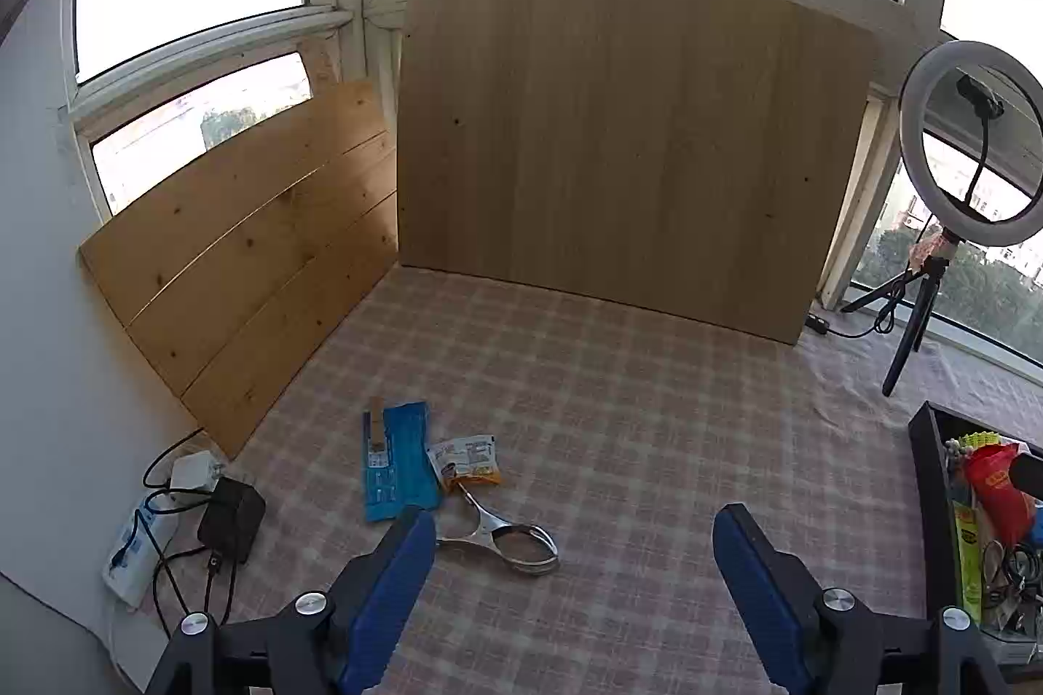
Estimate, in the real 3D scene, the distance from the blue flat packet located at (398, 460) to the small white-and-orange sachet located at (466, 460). roughly 64 millimetres
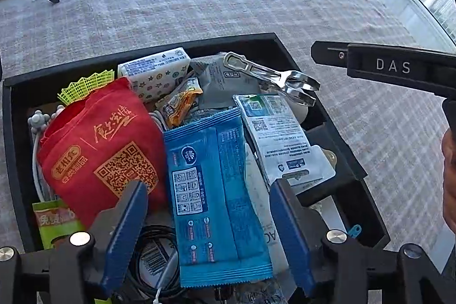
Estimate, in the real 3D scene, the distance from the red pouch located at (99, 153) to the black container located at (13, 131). roughly 108 millimetres
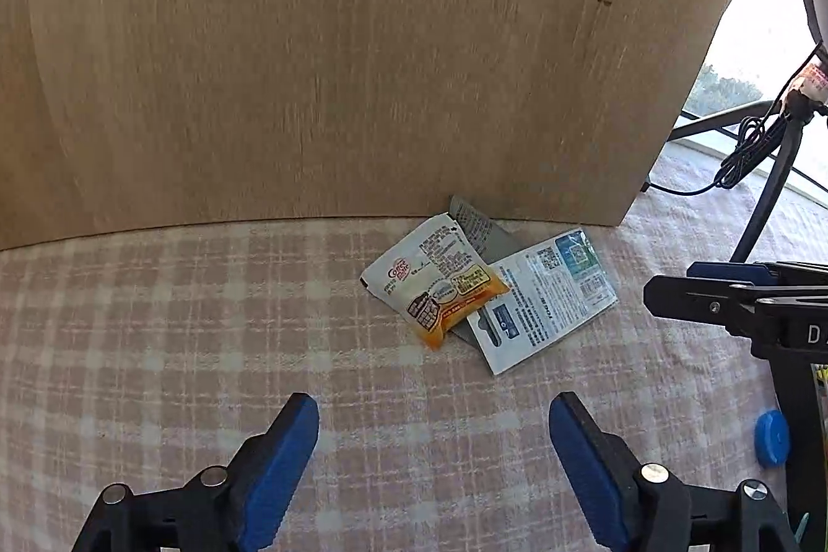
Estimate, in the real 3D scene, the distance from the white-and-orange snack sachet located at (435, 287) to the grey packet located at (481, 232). roughly 46 millimetres
